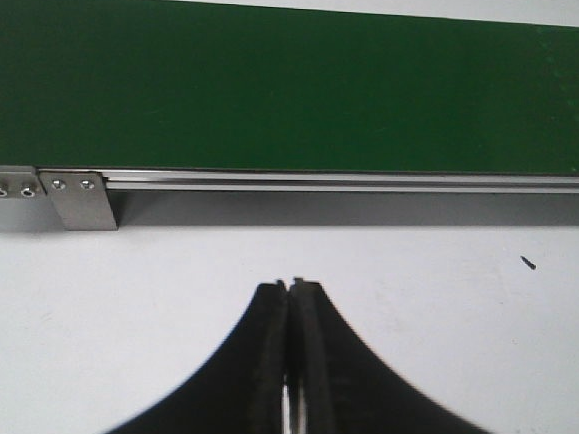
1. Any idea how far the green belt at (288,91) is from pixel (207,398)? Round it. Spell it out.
eleven inches
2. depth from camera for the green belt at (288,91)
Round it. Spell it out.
thirteen inches
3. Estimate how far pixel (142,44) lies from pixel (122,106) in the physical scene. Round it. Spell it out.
two inches
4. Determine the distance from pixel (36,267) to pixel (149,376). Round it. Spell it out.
four inches
